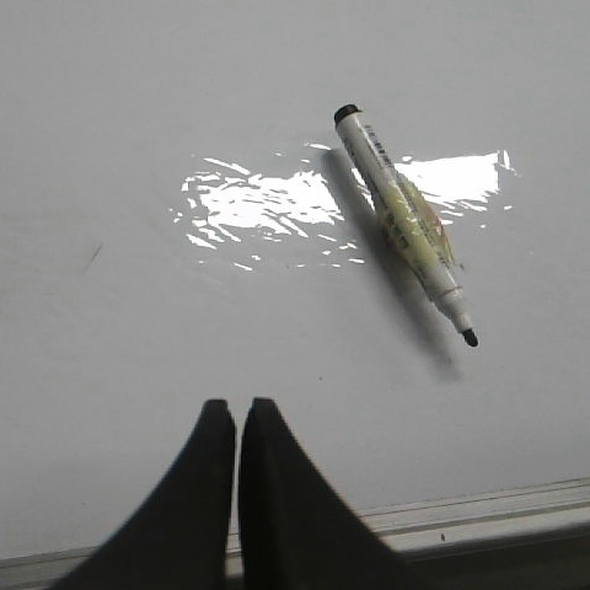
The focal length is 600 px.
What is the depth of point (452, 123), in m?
0.305
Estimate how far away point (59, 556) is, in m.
0.218
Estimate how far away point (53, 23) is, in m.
0.305
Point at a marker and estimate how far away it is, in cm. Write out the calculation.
Pixel: (412, 226)
Opposite edges: (336, 112), (465, 306)
Apparent span = √((465 - 336)² + (306 - 112)²) = 233 px
Actual span ≈ 11.0 cm
Distance = focal length × actual span / apparent span = 600 × 11.0 / 233 = 28.3 cm
